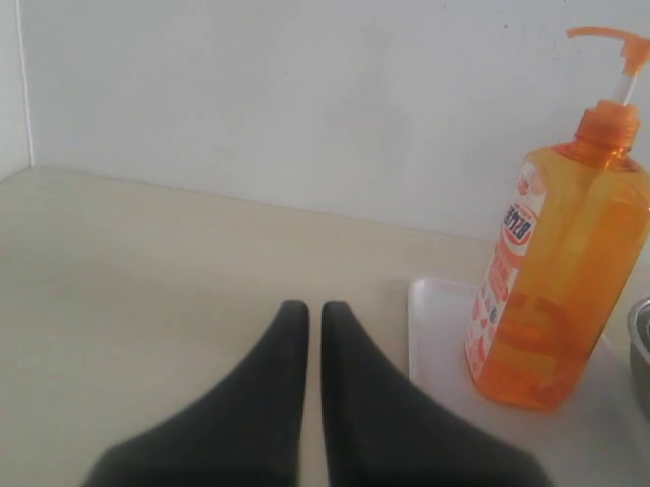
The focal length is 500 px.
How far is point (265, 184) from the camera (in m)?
0.701
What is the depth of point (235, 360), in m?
0.417
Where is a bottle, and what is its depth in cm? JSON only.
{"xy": [576, 222], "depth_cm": 33.5}
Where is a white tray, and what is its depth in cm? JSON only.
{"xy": [594, 441], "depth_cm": 39.2}
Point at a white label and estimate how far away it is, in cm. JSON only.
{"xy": [526, 202], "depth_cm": 35.8}
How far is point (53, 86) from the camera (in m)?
0.669
